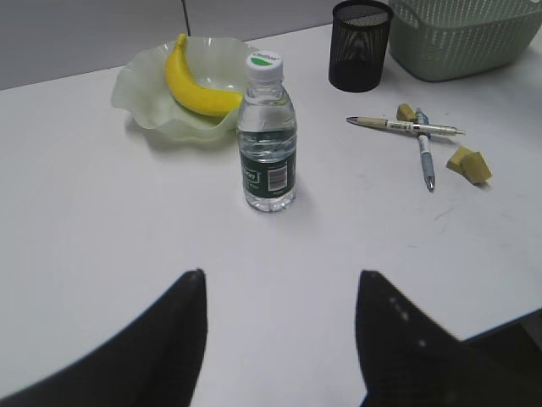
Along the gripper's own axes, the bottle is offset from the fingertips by 0.01 metres to the left, 0.00 metres up and 0.27 metres forward.
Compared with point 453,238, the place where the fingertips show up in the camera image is lower.
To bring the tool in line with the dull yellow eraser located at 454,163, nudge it right.
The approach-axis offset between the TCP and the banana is 0.44 metres.
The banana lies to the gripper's left.
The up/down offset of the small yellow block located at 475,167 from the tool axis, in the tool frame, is 0.07 metres down.
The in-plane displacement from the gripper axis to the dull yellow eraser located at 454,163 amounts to 0.21 metres to the right and 0.07 metres down.
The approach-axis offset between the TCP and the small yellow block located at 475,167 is 0.34 metres.
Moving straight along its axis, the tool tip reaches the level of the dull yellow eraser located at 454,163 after 0.36 metres.
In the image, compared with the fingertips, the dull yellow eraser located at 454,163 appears higher.
